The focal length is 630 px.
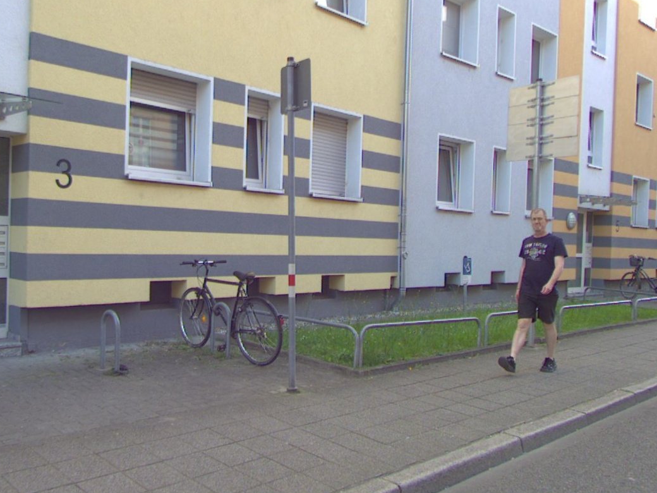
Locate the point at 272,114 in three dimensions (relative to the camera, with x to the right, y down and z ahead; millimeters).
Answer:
(-828, -1847, 9085)

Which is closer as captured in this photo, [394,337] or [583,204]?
[394,337]

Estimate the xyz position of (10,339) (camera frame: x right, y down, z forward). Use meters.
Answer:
(-3.33, 0.95, 6.16)

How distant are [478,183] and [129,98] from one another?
26.3 ft

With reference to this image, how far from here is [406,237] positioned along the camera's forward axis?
36.4 ft

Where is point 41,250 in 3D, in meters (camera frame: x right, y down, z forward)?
(-3.01, 0.04, 6.21)

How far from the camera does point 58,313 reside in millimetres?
6509

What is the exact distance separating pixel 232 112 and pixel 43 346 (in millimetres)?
3784

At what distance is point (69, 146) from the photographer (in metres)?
6.41

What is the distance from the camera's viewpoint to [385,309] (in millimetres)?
11165

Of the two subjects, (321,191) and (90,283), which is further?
(321,191)

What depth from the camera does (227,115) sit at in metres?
8.12

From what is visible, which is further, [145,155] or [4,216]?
[145,155]

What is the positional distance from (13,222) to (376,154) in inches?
243

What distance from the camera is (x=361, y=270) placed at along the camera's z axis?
10499mm

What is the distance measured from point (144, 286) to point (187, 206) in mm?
1121

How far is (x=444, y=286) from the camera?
42.1 ft

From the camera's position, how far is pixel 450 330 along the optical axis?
905 cm

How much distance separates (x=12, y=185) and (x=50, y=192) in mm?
500

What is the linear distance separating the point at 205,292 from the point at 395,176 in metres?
4.94

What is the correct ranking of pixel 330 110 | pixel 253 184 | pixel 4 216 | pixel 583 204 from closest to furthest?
pixel 4 216
pixel 253 184
pixel 330 110
pixel 583 204

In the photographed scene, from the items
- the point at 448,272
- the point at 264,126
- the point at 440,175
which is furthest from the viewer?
the point at 448,272

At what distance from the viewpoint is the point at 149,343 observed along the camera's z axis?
7.15 metres
